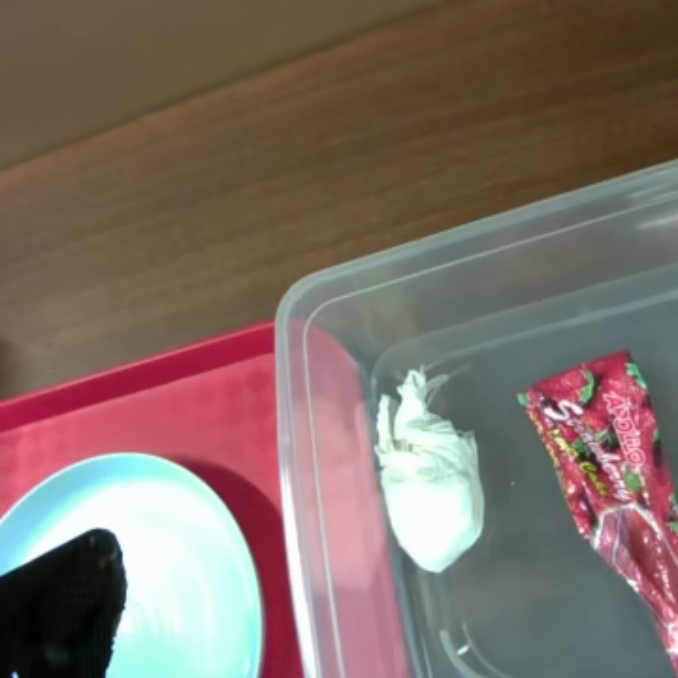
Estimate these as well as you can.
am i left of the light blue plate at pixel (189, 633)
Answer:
no
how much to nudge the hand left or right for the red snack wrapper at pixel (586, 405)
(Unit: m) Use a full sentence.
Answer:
Laterally, the red snack wrapper at pixel (586, 405) lies away from the gripper tips by 0.077 m to the right.
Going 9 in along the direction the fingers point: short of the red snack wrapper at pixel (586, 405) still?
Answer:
no
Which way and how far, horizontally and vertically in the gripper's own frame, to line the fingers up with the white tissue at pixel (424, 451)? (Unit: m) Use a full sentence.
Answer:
The alignment correction needed for the white tissue at pixel (424, 451) in the gripper's own frame is 0.003 m to the right and 0.090 m down.
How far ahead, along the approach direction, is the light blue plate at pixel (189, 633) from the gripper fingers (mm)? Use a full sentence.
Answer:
In the pointing direction, the distance still to close between the jaws and the light blue plate at pixel (189, 633) is 141 mm.
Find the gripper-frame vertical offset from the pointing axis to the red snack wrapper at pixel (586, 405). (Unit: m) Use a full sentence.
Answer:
For the arm to point straight at the red snack wrapper at pixel (586, 405), its up/down shift in the tool frame is 0.075 m down.
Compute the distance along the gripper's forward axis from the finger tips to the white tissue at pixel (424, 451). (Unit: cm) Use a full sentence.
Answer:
The fingertips would draw level with the white tissue at pixel (424, 451) after a forward move of 15.7 cm.
